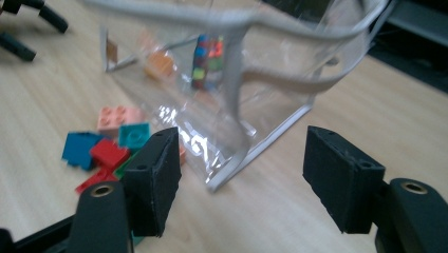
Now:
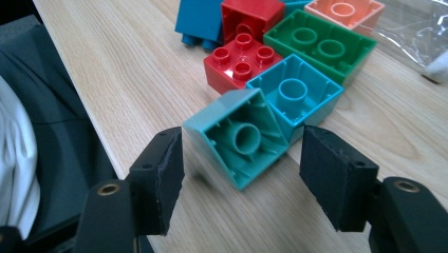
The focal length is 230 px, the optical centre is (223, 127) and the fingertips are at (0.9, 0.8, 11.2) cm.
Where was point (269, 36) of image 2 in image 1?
[117, 172]
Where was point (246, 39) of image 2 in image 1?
[103, 173]
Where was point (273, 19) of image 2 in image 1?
[118, 162]
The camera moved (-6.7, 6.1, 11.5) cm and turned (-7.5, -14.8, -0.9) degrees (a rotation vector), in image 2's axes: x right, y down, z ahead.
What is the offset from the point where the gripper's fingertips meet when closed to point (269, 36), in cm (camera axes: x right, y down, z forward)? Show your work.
In image 1: (117, 172)
Lens distortion: small
Corrected for the turn = (117, 172) rotated by (7.5, 14.8, 0.9) degrees = (183, 138)
Shift in y = 138 − 36 = 102 px
Pixels from centre = 138 − 127 = 11 px
Depth = (focal length × move down − pixels from centre × move ahead) ÷ shift = (230 × 6.1 − 11 × 11.5) ÷ 102 = (1403 − 126.5) ÷ 102 = 1276.5 ÷ 102 = 12.5 cm
Right of the camera = (x − centre x) × depth ÷ focal length = (269 − 223) × 12.5 ÷ 230 = 2.5 cm
Down from the camera = (y − centre y) × depth ÷ focal length = (36 − 127) × 12.5 ÷ 230 = -4.9 cm
Offset = (right, down, depth) − fingertips = (2.5, -4.9, 12.5) − (0.9, 0.8, 11.2) = (1.6, -5.7, 1.3) cm
Between the fingers? no
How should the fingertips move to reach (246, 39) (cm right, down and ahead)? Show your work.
In image 1: (103, 173)
Lens distortion: small
Corrected for the turn = (103, 173) rotated by (7.5, 14.8, 0.9) degrees = (172, 138)
Shift in y = 138 − 39 = 99 px
Pixels from centre = 138 − 127 = 11 px
Depth = (focal length × move down − pixels from centre × move ahead) ÷ shift = (230 × 6.1 − 11 × 11.5) ÷ 99 = (1403 − 126.5) ÷ 99 = 1276.5 ÷ 99 = 12.9 cm
Right of the camera = (x − centre x) × depth ÷ focal length = (246 − 223) × 12.9 ÷ 230 = 1.3 cm
Down from the camera = (y − centre y) × depth ÷ focal length = (39 − 127) × 12.9 ÷ 230 = -4.9 cm
Offset = (right, down, depth) − fingertips = (1.3, -4.9, 12.9) − (0.9, 0.8, 11.2) = (0.4, -5.7, 1.7) cm
Between the fingers? no
